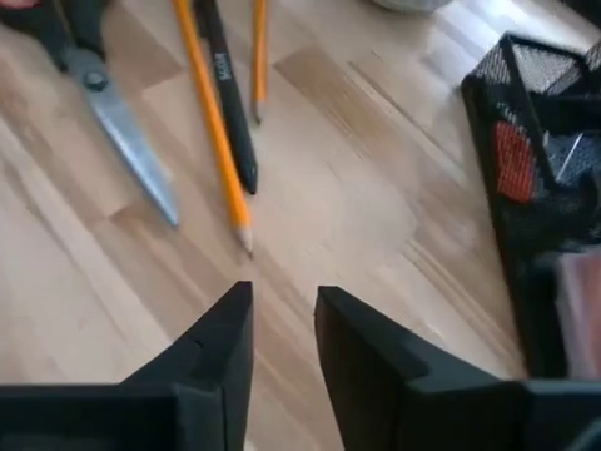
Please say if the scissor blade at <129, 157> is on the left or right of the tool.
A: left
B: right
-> A
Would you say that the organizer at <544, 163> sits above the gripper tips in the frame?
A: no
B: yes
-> B
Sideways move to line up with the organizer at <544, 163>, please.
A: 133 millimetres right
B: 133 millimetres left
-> A
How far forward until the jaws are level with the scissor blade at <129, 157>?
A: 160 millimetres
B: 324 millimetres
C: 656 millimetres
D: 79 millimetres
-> D
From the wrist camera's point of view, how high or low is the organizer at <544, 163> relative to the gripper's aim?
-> 15 millimetres up
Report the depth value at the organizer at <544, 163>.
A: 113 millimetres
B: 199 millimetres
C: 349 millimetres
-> B
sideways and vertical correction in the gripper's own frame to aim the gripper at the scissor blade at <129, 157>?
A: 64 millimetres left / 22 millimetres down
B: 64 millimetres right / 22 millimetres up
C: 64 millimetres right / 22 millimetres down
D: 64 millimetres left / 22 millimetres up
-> D
